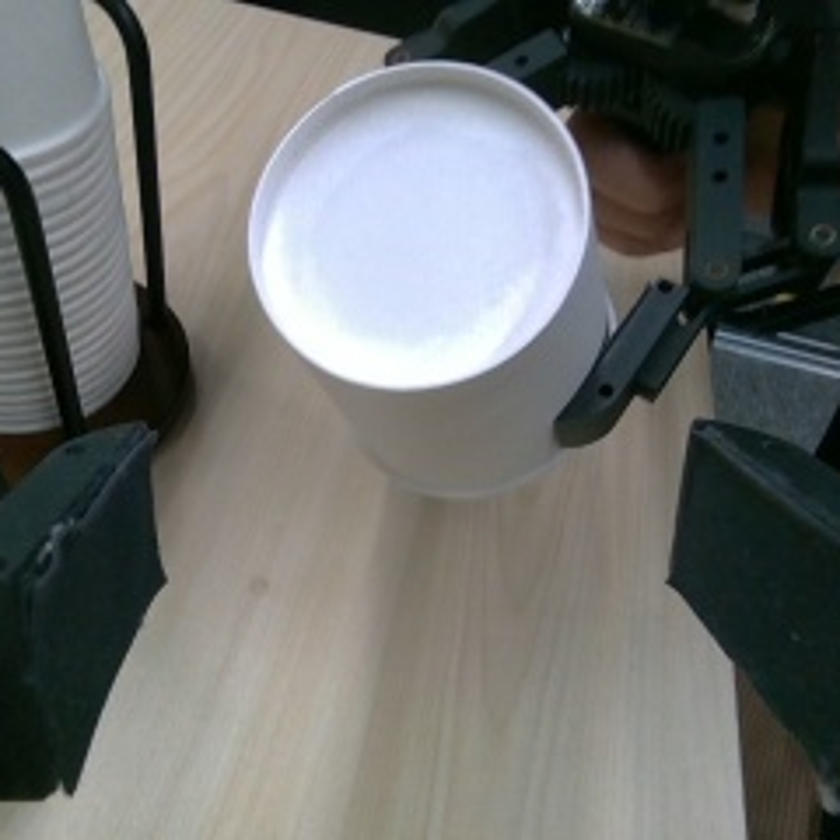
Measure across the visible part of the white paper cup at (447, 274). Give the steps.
True size ≈ 5.1 cm
Edge pixels: (317, 371), (584, 173)
Apparent size = √((584 - 317)² + (371 - 173)²) = 332 px
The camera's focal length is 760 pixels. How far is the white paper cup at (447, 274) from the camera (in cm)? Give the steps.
Distance = focal length · true size / apparent size = 760 · 5.1 / 332 = 11.7 cm
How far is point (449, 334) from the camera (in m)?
0.120
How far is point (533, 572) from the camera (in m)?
0.253
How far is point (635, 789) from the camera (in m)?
0.212
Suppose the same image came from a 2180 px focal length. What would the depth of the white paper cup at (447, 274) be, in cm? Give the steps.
Distance = focal length · true size / apparent size = 2180 · 5.1 / 332 = 33.5 cm
